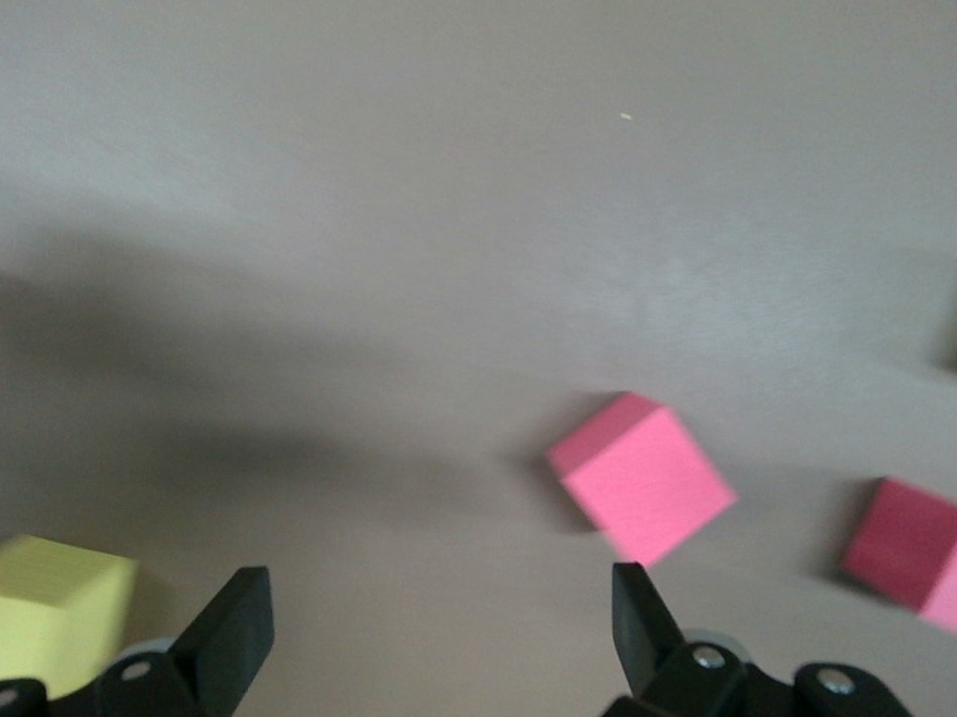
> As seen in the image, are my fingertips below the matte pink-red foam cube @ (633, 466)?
yes
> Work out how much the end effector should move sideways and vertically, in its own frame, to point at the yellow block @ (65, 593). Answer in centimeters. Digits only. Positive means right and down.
(-19.7, 7.1)
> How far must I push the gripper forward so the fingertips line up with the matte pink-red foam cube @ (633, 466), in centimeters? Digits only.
11.1
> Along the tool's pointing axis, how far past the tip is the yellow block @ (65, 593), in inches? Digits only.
4.6
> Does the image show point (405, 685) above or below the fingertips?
below
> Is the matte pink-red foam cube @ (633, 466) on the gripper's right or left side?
right
